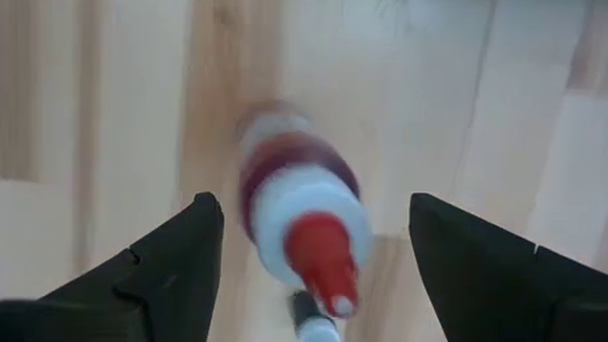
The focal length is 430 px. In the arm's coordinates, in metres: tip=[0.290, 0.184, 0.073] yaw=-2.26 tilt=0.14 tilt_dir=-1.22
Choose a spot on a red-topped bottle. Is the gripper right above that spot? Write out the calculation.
Red-topped bottle: pixel (302, 206)
Going straight down, the gripper lands at: (317, 207)
Offset right in the image ~ -0.006 m
Offset up in the image ~ 0.006 m
Image right, in the arm's axes = (cos(yaw), sin(yaw)) = (cos(-2.26), sin(-2.26)) = (-0.636, -0.772)
Image up, in the arm's axes = (-sin(yaw), cos(yaw)) = (0.772, -0.636)
Move = offset right * image right + offset up * image up = -0.006 * (-0.636, -0.772) + 0.006 * (0.772, -0.636) = (0.008, 0.001) m
New position = tip + move = (0.290, 0.184) + (0.008, 0.001) = (0.298, 0.185) m
Distance to move = sqrt(0.008**2 + 0.001**2) = 0.008 m
Lined up (within 0.02 m)? 0.008 < 0.02, so yes
